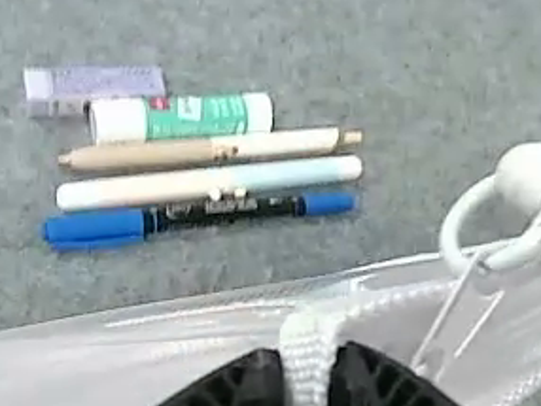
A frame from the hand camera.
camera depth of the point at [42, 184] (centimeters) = 39.1
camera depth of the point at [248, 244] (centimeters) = 40.4
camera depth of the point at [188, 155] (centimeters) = 41.7
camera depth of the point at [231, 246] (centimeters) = 40.1
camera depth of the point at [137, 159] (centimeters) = 40.7
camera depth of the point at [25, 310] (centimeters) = 36.0
